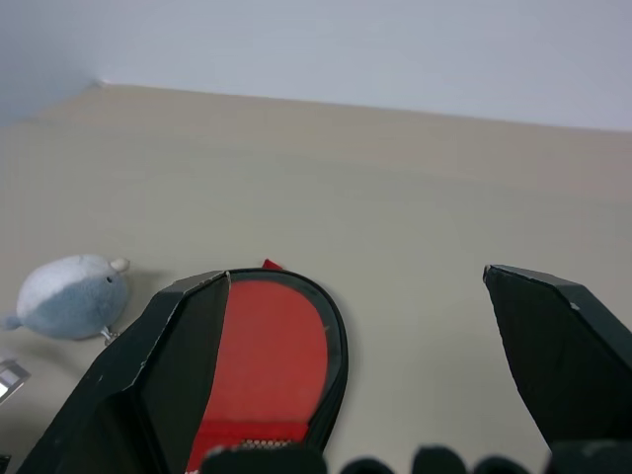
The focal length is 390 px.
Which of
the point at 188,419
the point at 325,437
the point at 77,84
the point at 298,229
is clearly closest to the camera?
the point at 188,419

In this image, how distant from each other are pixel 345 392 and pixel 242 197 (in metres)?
0.27

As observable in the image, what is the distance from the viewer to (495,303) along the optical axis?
0.10 metres

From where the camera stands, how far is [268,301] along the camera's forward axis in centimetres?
34.3

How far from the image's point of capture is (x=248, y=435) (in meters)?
0.26

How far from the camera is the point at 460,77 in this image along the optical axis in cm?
60.9

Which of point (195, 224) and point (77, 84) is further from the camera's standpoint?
point (77, 84)

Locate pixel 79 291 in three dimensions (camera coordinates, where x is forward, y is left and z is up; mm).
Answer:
(311, 186, -44)

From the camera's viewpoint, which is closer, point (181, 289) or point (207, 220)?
point (181, 289)

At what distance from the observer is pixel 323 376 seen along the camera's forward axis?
287 millimetres

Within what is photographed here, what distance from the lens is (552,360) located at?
75mm

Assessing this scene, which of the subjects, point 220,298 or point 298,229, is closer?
point 220,298

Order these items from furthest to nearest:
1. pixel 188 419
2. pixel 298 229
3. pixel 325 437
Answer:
pixel 298 229 → pixel 325 437 → pixel 188 419

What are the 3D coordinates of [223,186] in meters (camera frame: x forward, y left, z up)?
(0.493, 0.110, 0.064)

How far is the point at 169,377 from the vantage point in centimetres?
6.6

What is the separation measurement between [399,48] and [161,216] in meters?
0.45

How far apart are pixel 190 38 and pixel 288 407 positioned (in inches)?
27.86

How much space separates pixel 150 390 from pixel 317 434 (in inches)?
8.95

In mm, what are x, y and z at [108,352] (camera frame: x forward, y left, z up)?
(64, 33, -19)

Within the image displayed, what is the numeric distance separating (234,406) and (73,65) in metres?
0.90

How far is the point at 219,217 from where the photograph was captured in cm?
44.5

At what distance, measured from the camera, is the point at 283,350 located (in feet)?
1.01

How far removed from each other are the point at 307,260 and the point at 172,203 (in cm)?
19.4
